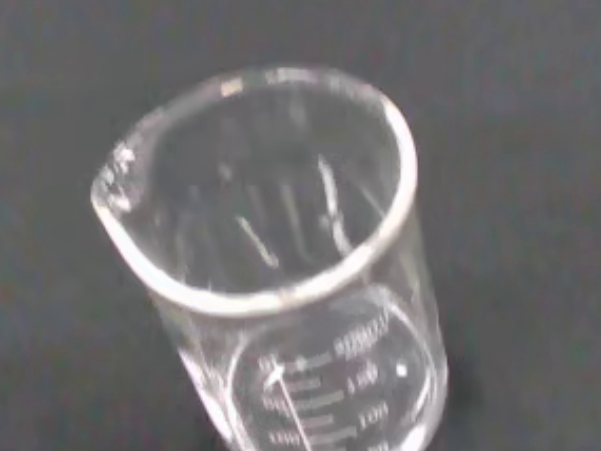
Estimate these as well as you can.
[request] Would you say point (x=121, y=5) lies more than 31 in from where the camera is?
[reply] No
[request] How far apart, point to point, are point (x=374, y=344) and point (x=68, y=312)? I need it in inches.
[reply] Close to 5.0 in.
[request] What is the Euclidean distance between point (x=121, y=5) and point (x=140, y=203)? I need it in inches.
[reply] The distance is about 7.3 in.
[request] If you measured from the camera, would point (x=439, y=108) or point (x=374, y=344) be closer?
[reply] Pretty sure it's point (x=374, y=344).
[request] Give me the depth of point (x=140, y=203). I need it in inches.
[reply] Maybe 11.4 in.
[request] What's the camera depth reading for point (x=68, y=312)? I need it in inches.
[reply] That's 15.0 in.
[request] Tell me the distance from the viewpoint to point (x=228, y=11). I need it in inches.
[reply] I'd estimate 17.5 in.
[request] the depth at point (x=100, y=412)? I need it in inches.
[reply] Point (x=100, y=412) sits about 14.1 in away.
